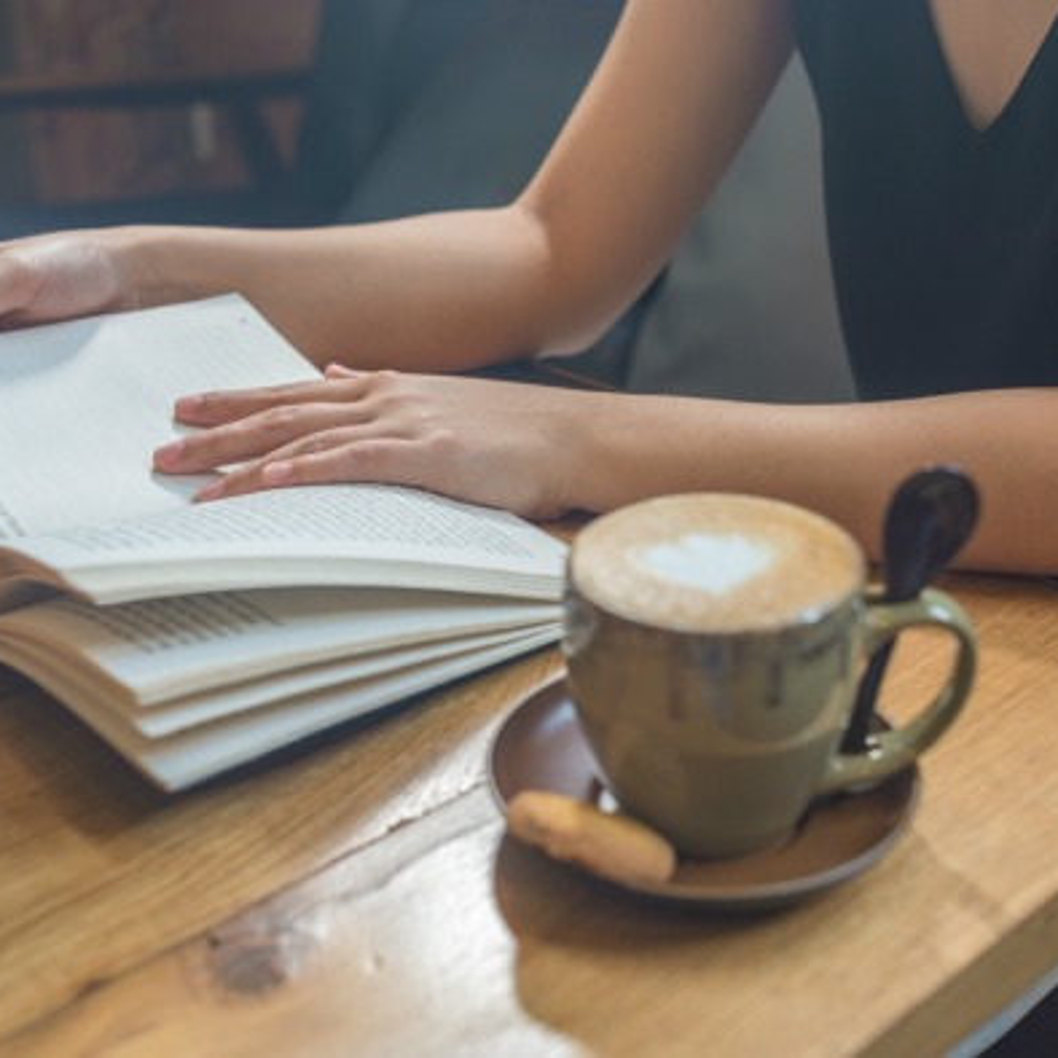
Query: Tell me the distance between the camera and the spoon. (Unit: centimeters)
Result: 74.7 centimetres.
Query: I'm curious how wide the ceramic coffee cup is. (Unit: centimeters)
Result: 10.3 centimetres.
Query: Of the open book and the ceramic coffee cup, which one is farther from the camera?
Result: The open book.
Query: What is the distance between the camera and the small biscuit in centimeters?
Result: 75.8 centimetres.
Query: Length of the straight line joining the ceramic coffee cup at (737,667) and the small biscuit at (592,839) in centimeters?
Result: 8.2 centimetres.
Query: how long is the thing, the small biscuit
(Unit: centimeters)
Result: 5.2 centimetres.
